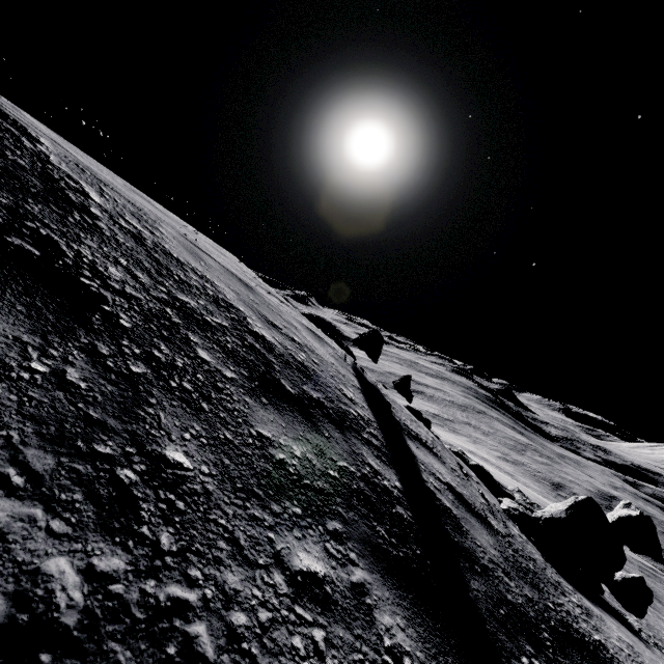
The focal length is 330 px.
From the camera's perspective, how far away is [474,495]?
4012 millimetres

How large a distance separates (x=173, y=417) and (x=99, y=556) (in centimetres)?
55

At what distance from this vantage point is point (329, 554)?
1296 millimetres

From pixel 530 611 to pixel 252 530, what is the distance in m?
2.44

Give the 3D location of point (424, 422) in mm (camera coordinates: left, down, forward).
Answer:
(-2208, 2159, 7895)

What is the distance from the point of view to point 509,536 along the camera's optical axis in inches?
140

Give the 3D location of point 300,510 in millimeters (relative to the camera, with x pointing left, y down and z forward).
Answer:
(131, 740, 1372)

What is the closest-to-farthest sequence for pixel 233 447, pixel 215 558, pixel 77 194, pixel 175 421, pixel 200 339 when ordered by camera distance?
1. pixel 215 558
2. pixel 175 421
3. pixel 233 447
4. pixel 200 339
5. pixel 77 194

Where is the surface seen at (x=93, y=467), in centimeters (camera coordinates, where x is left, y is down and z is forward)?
(64, 36, 89)

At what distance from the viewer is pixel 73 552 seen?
2.35 feet

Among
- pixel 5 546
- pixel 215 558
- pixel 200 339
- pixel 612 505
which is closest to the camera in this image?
pixel 5 546

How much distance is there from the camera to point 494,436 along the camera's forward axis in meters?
70.1

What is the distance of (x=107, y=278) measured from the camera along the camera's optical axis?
5.51ft

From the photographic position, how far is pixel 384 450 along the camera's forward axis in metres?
2.73

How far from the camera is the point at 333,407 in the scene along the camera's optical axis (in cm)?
265

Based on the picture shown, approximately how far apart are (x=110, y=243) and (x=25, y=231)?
1.78 ft

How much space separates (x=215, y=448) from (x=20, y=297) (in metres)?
0.87

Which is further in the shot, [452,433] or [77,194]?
[452,433]

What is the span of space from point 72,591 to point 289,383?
1.73 meters

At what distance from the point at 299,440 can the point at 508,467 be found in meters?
55.7

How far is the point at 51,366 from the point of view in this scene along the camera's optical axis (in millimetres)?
1039

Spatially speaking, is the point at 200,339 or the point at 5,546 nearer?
the point at 5,546
